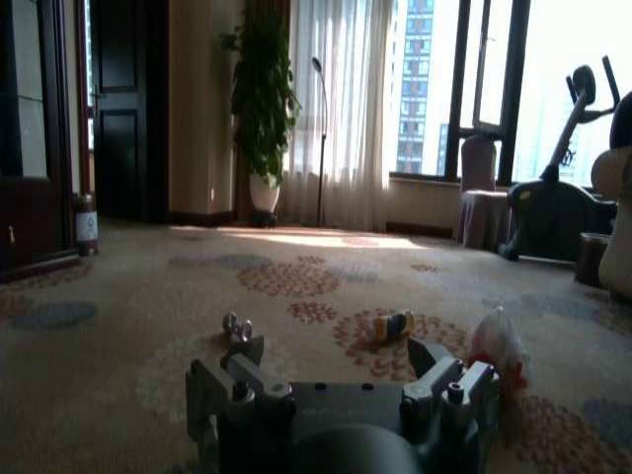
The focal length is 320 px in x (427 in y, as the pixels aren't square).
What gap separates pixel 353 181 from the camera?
370.0 centimetres

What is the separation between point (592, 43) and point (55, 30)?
15.210ft

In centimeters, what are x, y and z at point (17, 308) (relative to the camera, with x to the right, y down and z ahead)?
(-111.1, 19.2, 117.5)

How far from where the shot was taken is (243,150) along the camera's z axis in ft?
10.641

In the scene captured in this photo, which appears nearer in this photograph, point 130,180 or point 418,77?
point 130,180

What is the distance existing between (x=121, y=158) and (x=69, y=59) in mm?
1063

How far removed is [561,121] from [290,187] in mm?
3039

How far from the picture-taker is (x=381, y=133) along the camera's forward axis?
3.626 metres

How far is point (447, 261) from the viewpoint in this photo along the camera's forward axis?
246.0 cm

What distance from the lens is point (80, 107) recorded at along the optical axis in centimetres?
224.1

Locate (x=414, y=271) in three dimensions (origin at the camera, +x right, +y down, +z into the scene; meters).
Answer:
(0.627, 0.157, 2.116)

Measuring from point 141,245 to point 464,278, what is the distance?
2.145 m

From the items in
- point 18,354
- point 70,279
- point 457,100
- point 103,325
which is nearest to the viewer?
point 18,354

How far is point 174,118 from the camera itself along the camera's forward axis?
3047 mm

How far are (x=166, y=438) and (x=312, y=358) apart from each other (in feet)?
1.496

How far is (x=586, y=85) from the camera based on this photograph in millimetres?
2641

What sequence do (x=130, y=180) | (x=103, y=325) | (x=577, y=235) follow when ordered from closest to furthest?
(x=103, y=325) → (x=577, y=235) → (x=130, y=180)

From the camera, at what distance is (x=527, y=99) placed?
3.526 m

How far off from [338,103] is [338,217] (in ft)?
3.251

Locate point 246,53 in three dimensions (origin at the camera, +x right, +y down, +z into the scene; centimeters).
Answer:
(-71.1, -135.5, 311.7)

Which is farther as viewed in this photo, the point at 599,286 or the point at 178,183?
the point at 178,183

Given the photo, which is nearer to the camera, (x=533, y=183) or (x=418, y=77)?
(x=533, y=183)

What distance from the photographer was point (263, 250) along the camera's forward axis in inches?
91.50
